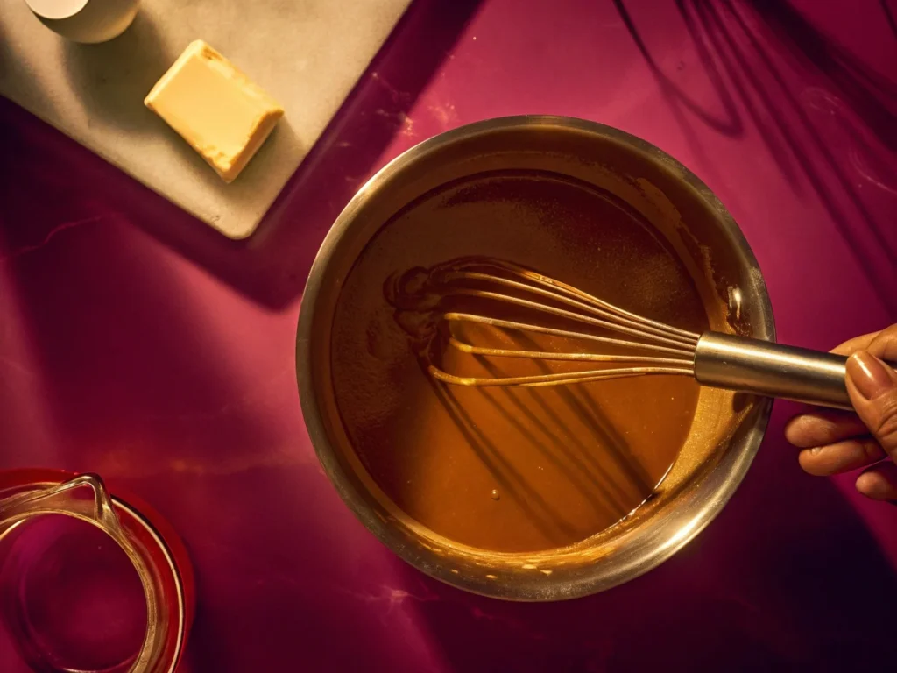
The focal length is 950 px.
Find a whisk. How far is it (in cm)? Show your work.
Pixel: (606, 319)
Endpoints: (395, 293), (844, 386)
Size in pixels = √((844 − 395)² + (386 − 293)²) = 459 px
Actual size ≈ 19.1 cm
Depth = focal length × actual size / size in pixels = 950 × 19.1 / 459 = 39.5 cm
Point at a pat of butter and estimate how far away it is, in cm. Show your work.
Pixel: (215, 108)
Endpoints: (173, 67), (255, 152)
Size in pixels = √((255 − 173)² + (152 − 67)²) = 118 px
Actual size ≈ 5.4 cm
Depth = focal length × actual size / size in pixels = 950 × 5.4 / 118 = 43.5 cm
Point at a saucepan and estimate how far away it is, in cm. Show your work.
Pixel: (716, 410)
Endpoints: (540, 116), (565, 597)
Size in pixels = √((565 − 540)² + (597 − 116)²) = 482 px
Actual size ≈ 20.0 cm
Depth = focal length × actual size / size in pixels = 950 × 20.0 / 482 = 39.4 cm
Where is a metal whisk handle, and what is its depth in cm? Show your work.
Pixel: (772, 370)
Endpoints: (695, 356), (845, 384)
Size in pixels = √((845 − 695)² + (384 − 356)²) = 153 px
Actual size ≈ 5.8 cm
Depth = focal length × actual size / size in pixels = 950 × 5.8 / 153 = 36.0 cm
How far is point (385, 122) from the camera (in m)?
0.454
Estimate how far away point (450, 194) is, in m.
0.422
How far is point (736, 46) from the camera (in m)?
0.461
